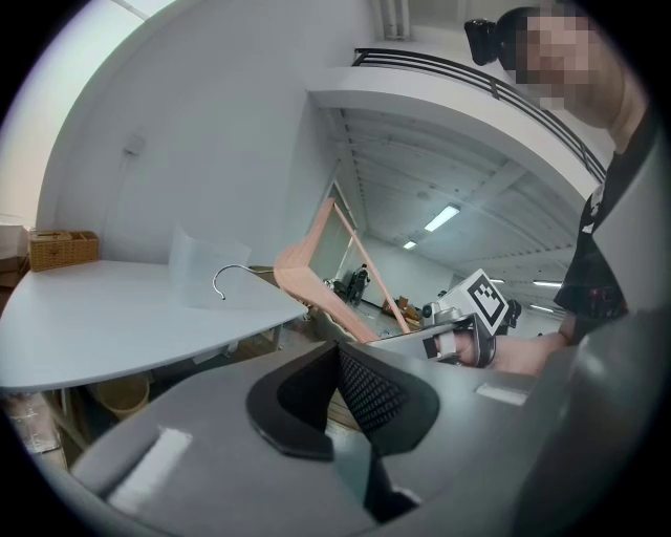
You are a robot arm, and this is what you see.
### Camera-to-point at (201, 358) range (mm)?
around 860 mm

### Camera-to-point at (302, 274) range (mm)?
around 200 mm

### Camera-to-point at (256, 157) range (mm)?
around 943 mm

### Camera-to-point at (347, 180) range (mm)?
around 2652 mm

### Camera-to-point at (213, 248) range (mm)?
around 433 mm

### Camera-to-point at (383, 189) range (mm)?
around 2794 mm

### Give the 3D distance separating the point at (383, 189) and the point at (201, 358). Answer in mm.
around 3462 mm

